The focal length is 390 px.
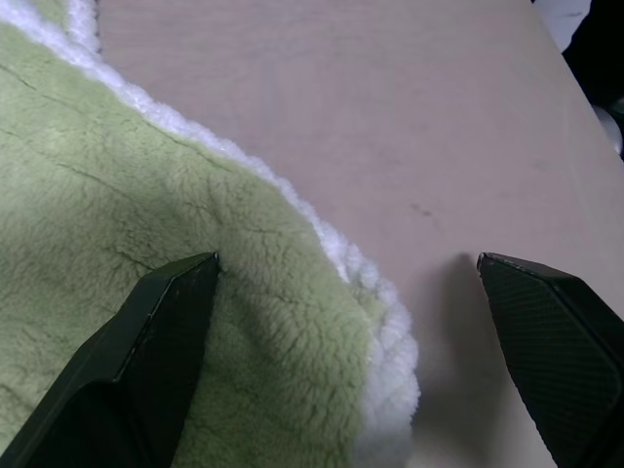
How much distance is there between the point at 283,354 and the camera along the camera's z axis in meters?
0.080

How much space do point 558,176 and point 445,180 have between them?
0.123 ft

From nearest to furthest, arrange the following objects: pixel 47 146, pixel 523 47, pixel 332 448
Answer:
pixel 332 448, pixel 47 146, pixel 523 47

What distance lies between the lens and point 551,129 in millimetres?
129

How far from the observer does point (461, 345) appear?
3.67 inches

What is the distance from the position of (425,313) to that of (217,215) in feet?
0.185

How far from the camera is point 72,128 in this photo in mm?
102

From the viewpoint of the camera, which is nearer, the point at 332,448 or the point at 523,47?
the point at 332,448

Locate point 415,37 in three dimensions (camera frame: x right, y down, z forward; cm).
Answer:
(4.0, -7.6, 14.6)

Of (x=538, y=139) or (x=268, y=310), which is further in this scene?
(x=538, y=139)

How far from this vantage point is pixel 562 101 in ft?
0.444

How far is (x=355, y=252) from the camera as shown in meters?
0.098

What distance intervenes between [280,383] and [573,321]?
0.055 metres

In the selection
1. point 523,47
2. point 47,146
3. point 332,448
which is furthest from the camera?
point 523,47

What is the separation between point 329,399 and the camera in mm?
74

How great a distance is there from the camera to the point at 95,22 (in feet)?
0.421

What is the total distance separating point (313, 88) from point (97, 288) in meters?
0.088

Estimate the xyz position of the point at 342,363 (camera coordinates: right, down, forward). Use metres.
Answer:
(0.006, 0.025, 0.076)

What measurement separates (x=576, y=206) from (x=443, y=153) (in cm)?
4.3

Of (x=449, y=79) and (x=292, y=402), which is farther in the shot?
(x=449, y=79)

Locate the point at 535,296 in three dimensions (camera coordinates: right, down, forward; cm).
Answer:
(4.4, 1.2, 7.5)

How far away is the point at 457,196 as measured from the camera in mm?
114
